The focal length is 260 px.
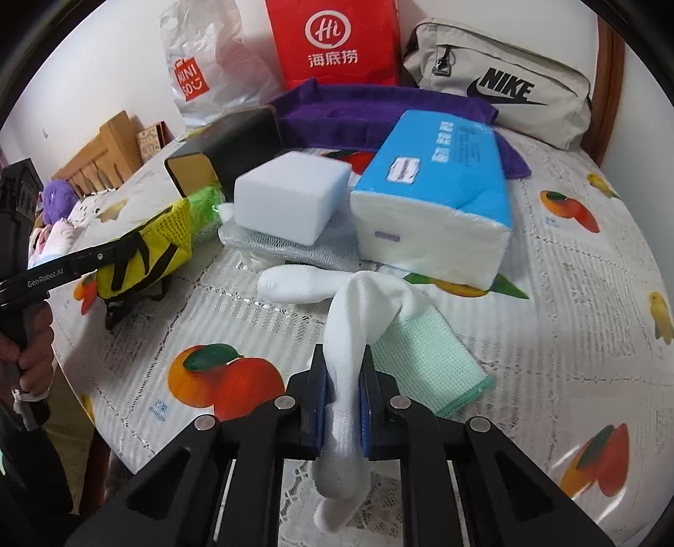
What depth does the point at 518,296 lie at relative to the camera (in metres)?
0.140

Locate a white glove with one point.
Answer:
(358, 308)

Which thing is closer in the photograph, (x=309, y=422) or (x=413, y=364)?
(x=309, y=422)

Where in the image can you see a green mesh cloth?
(429, 366)

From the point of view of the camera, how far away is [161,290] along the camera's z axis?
172 millimetres

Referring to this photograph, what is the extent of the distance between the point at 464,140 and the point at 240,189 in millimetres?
152

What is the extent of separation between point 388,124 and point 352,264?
0.171m

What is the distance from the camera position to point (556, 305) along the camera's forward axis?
0.131 metres

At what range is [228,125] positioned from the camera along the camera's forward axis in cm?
21.5

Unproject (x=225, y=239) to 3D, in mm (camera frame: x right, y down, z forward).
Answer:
(-67, -27, 137)

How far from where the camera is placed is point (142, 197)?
28.8cm

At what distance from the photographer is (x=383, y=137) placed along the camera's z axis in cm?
23.7

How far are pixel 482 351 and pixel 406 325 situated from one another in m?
0.046

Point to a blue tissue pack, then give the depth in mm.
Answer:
(434, 189), 119 mm

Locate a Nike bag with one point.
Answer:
[506, 85]

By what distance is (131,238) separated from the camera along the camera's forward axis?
167mm

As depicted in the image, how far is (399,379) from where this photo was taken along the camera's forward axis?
0.123 metres

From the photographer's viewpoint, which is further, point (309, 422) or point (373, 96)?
point (373, 96)

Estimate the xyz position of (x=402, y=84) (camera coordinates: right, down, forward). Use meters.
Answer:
(0.116, -0.389, 0.378)

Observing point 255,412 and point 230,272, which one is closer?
point 255,412

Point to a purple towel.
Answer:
[358,114]

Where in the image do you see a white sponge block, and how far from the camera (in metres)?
[290, 192], 0.123 metres

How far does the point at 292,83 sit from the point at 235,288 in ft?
1.581
